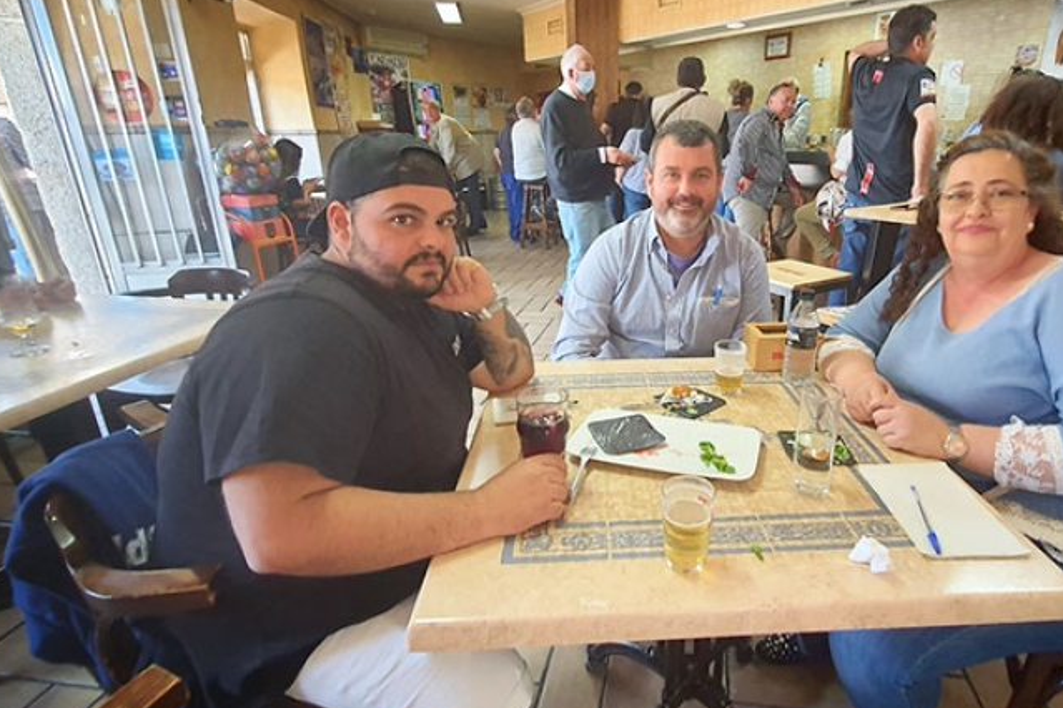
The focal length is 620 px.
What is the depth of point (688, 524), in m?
0.844
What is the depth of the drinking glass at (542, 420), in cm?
111.6
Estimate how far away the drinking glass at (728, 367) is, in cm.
140.7
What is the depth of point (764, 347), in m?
1.536
